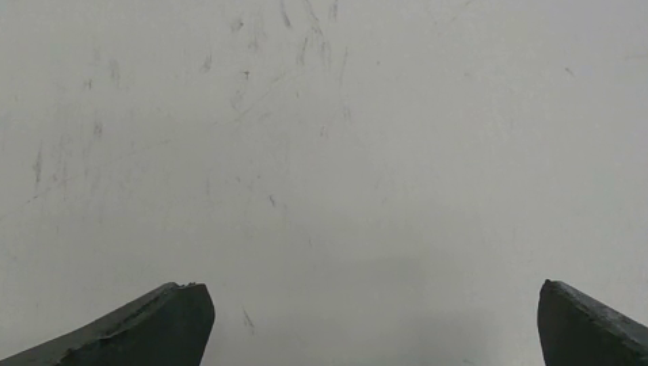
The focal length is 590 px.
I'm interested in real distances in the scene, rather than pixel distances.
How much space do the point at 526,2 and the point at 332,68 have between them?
9.7 centimetres

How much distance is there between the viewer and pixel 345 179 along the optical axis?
0.791 ft

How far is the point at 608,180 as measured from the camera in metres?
0.23

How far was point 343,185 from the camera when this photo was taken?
240mm

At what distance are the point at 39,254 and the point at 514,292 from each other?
0.18m

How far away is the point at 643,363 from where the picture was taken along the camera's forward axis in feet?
0.28

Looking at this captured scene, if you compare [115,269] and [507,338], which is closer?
[507,338]

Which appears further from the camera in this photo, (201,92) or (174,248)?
(201,92)

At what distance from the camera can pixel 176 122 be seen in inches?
10.17

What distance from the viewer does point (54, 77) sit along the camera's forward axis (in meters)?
0.27

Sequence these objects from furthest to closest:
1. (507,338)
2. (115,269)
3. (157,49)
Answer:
(157,49) → (115,269) → (507,338)

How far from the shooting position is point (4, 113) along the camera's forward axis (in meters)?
0.27

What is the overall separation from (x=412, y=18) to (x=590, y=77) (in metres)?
0.08

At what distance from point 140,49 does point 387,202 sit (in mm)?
134

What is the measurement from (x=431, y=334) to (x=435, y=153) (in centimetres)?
7.5

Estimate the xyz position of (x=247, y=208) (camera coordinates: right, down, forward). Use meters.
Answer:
(-0.030, 0.010, 0.238)

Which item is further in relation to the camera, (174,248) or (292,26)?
(292,26)

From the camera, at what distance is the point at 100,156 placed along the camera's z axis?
9.98 inches

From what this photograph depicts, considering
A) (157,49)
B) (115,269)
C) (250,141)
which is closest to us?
(115,269)

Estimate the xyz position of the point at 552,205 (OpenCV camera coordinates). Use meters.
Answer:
(0.091, 0.009, 0.228)

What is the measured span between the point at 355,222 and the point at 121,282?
9.2 centimetres

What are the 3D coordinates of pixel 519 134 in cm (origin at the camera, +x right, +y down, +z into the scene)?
(8.3, -2.0, 24.4)

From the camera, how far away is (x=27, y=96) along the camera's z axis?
10.58 inches
